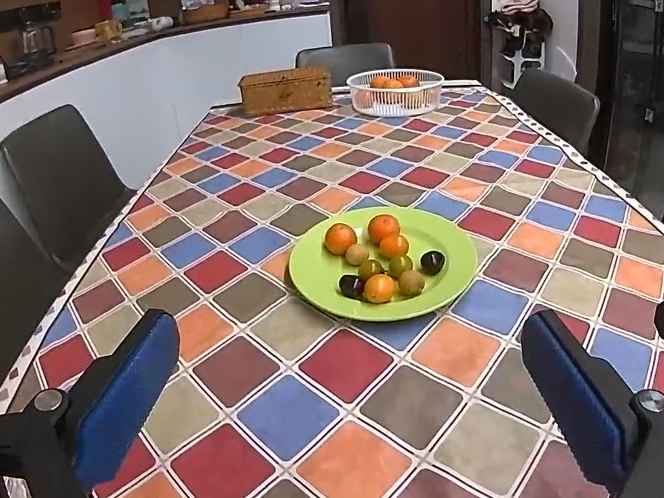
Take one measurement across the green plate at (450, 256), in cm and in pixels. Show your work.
Real size ≈ 21.6 cm
Opposite edges: (286, 264), (478, 264)
Size in pixels = 478 − 286 = 192 px
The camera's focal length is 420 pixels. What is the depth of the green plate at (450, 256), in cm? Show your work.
Distance from the camera = focal length × real size / size in pixels = 420 × 21.6 / 192 = 47.2 cm
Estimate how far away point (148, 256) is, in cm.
53.1
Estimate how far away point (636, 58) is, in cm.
149.6
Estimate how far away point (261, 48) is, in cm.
197.2
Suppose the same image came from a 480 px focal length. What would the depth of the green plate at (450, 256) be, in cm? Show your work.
Distance from the camera = focal length × real size / size in pixels = 480 × 21.6 / 192 = 54.0 cm
